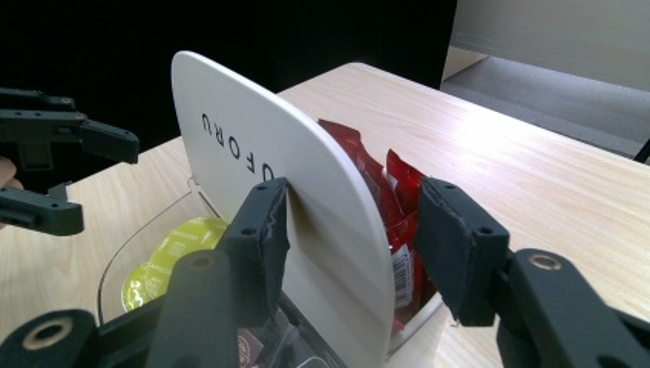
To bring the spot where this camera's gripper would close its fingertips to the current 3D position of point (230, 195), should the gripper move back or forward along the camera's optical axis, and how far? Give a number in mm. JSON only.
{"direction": "forward", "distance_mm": 59}

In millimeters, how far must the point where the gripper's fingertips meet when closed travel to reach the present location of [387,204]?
37

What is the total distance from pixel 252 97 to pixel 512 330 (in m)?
0.098

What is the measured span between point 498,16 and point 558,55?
0.309m

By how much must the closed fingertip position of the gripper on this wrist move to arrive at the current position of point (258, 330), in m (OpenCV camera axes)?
(-0.039, 0.061, 0.041)

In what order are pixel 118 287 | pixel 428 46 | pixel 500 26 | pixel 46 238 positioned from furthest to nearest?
pixel 500 26, pixel 428 46, pixel 46 238, pixel 118 287

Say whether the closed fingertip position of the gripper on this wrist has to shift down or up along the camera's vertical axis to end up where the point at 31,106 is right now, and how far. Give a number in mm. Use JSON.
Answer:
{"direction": "up", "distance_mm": 61}

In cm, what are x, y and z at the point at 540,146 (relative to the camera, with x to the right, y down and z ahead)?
(25.7, -4.4, 39.4)

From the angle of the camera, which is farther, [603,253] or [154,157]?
[154,157]

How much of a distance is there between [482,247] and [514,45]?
1747mm

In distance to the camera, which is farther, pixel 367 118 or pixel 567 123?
pixel 567 123

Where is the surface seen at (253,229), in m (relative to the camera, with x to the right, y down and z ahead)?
(-0.015, 0.010, 0.072)

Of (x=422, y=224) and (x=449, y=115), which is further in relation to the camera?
(x=449, y=115)

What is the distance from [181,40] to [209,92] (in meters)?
0.769

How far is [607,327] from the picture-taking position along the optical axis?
0.161ft

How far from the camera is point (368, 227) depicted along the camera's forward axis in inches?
3.01

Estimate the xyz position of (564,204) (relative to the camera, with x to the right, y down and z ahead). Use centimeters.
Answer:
(23.5, 2.1, 32.3)

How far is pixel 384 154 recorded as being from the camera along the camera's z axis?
420 mm

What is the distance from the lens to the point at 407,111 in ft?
1.615

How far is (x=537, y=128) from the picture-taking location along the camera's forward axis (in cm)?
42.1

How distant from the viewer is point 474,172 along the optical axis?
373 millimetres

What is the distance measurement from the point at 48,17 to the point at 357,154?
0.775m

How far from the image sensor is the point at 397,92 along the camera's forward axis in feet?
1.761

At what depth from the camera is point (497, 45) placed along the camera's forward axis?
1.539 metres

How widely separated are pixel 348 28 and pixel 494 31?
87.5 centimetres

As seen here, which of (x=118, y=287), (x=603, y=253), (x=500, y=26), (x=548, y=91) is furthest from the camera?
(x=548, y=91)

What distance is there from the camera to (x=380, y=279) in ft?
0.254
